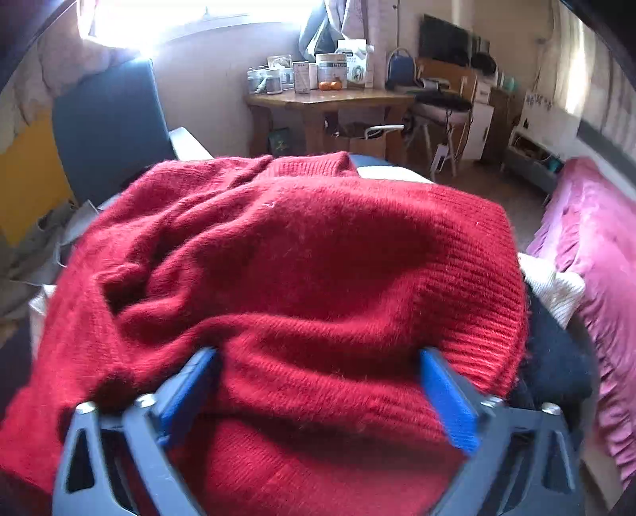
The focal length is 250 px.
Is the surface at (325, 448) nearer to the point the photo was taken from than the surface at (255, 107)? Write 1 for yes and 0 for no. 1
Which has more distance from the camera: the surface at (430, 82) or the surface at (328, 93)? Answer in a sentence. The surface at (430, 82) is the farther one.
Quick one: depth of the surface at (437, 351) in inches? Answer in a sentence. It's about 3.5 inches away.
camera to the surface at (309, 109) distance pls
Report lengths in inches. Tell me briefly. Estimated at 23.1 inches.
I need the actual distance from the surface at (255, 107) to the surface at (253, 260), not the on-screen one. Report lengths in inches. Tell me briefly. Around 43.1 inches.
